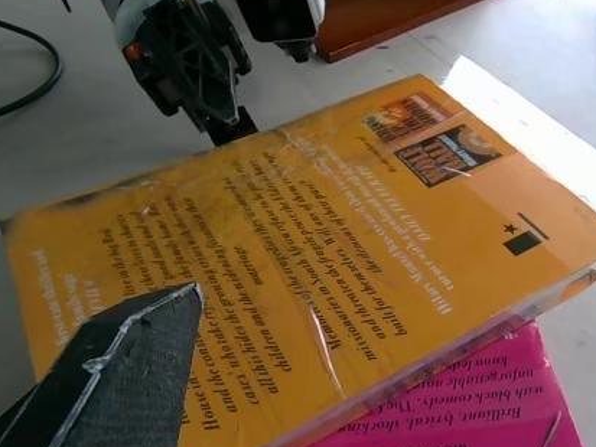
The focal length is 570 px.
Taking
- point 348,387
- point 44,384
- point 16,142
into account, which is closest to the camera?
point 44,384

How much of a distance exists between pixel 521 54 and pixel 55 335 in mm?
370

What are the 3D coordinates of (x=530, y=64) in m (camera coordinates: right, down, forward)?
(0.172, -0.118, 0.410)

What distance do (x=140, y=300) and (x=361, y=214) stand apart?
16.2cm

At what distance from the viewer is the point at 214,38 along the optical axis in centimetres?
29.7

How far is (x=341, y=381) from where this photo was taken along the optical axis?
189 mm

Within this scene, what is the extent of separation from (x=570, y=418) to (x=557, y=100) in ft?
0.809

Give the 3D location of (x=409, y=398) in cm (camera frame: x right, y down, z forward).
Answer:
(4.2, 6.6, 21.0)

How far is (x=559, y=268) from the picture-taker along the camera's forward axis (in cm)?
21.1

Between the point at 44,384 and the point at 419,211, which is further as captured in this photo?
the point at 419,211

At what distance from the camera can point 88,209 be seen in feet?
0.850

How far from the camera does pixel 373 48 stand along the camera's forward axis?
1.409 ft

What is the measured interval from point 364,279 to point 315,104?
18.3 cm

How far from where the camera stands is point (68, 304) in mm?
224

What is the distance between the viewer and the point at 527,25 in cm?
45.4

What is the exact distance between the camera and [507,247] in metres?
0.221

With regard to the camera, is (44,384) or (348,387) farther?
(348,387)

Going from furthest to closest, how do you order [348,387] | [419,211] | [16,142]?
[16,142]
[419,211]
[348,387]

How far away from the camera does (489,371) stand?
218mm

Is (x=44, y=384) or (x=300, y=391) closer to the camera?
(x=44, y=384)

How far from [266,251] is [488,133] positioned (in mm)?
125

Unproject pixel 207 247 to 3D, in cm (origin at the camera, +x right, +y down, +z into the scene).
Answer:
(-3.6, 1.0, 23.7)

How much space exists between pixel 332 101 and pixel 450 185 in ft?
0.483
